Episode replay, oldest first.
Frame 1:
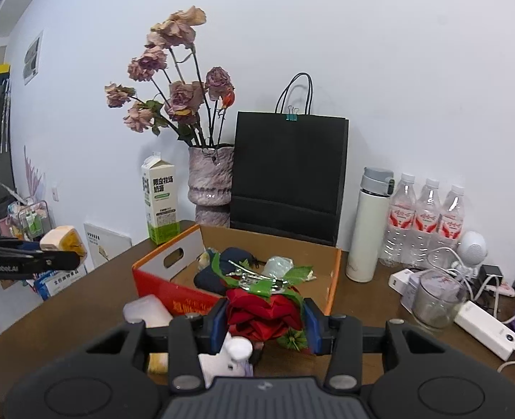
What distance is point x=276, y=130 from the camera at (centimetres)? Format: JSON {"result_cm": 55.9}
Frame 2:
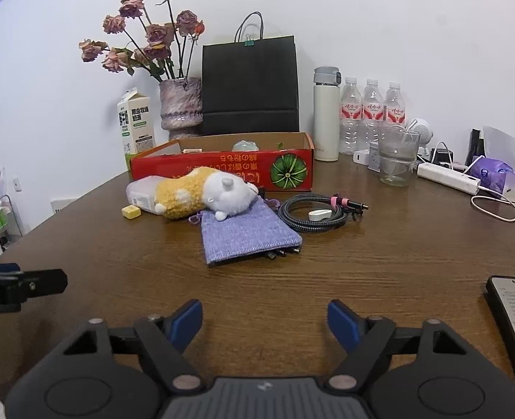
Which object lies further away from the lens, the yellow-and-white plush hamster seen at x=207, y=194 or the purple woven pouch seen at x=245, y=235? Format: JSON {"result": "yellow-and-white plush hamster"}
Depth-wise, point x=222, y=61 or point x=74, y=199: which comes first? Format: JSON {"result": "point x=222, y=61"}
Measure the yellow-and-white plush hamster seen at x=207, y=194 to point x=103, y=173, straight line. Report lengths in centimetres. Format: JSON {"result_cm": 85.4}
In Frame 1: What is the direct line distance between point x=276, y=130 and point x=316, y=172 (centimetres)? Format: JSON {"result_cm": 12.5}
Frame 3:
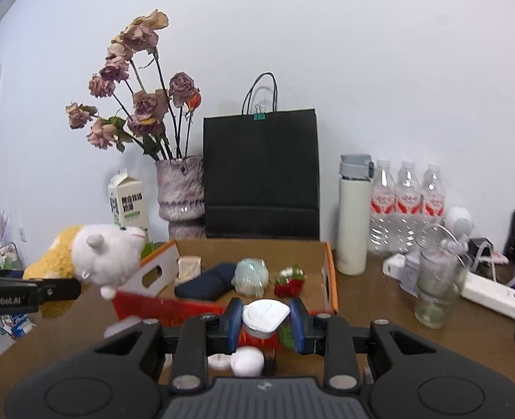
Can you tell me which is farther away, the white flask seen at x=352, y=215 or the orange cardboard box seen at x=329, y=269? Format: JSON {"result": "white flask"}
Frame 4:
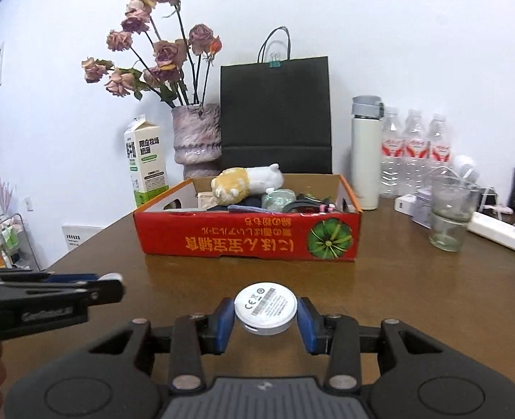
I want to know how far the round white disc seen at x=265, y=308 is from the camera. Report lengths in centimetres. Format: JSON {"result_cm": 13.7}
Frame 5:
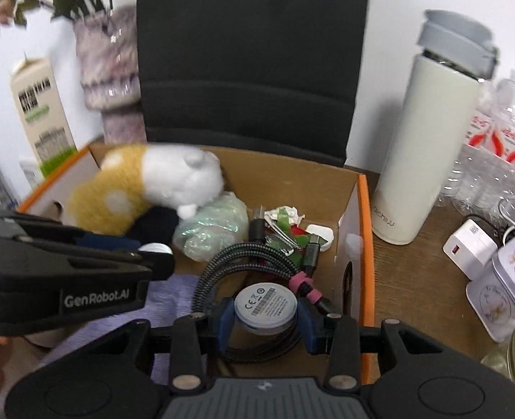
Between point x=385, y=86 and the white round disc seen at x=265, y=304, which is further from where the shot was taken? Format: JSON {"result": "point x=385, y=86"}
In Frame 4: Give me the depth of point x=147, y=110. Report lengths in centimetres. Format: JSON {"result_cm": 75.4}
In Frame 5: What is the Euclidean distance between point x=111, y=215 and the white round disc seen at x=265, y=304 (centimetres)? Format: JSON {"result_cm": 12.9}
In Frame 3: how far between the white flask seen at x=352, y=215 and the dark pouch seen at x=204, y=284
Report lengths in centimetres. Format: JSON {"result_cm": 29.3}
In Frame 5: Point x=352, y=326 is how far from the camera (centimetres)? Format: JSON {"result_cm": 8.1}
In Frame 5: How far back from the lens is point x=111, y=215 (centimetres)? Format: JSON {"result_cm": 17.6}
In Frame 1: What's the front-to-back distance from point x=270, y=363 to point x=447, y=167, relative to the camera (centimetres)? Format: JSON {"result_cm": 17.9}
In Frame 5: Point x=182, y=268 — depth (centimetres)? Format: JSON {"result_cm": 22.7}
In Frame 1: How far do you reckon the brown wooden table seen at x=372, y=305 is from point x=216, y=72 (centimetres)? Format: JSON {"result_cm": 55.2}
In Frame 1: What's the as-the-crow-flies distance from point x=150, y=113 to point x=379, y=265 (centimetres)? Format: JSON {"result_cm": 65.0}
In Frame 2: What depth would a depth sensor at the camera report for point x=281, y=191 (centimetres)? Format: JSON {"result_cm": 43.3}
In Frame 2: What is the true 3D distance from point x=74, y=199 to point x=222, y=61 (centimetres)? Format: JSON {"result_cm": 93.6}
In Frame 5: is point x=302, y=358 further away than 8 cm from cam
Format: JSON {"result": true}
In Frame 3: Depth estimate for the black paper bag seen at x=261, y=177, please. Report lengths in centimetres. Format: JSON {"result_cm": 55.0}
